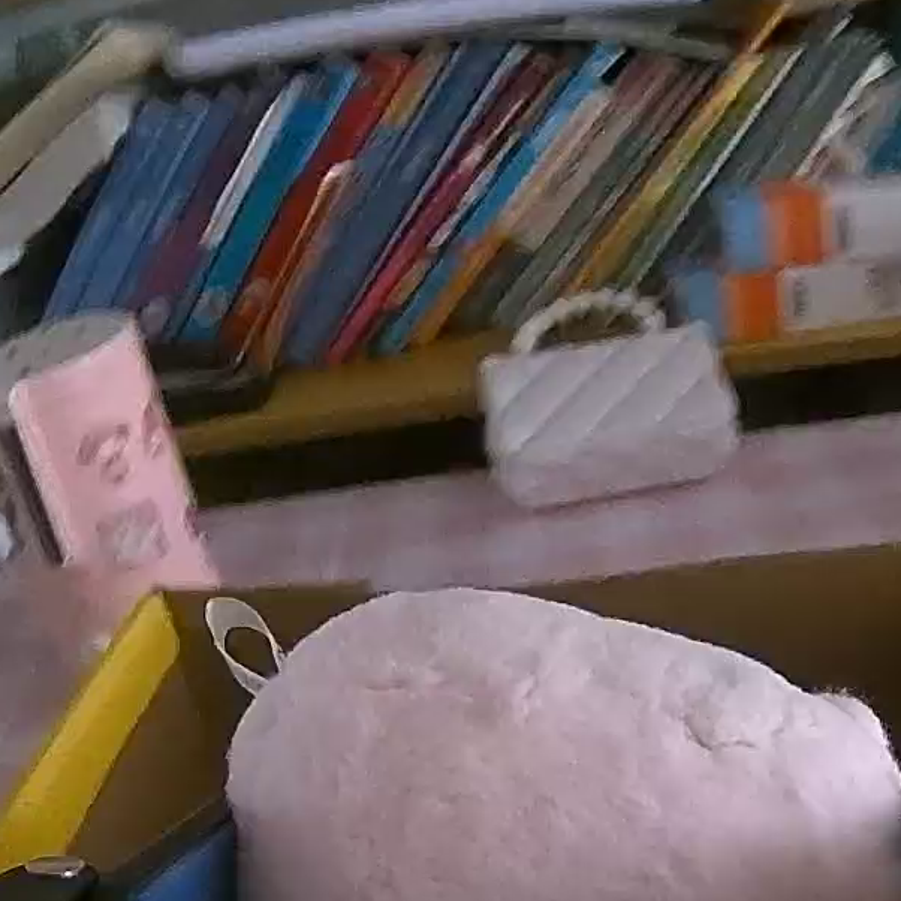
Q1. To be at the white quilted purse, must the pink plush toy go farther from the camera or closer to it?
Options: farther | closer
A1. farther

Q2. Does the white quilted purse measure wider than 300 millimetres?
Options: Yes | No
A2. No

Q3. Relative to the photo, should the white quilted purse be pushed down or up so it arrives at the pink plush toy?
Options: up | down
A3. down

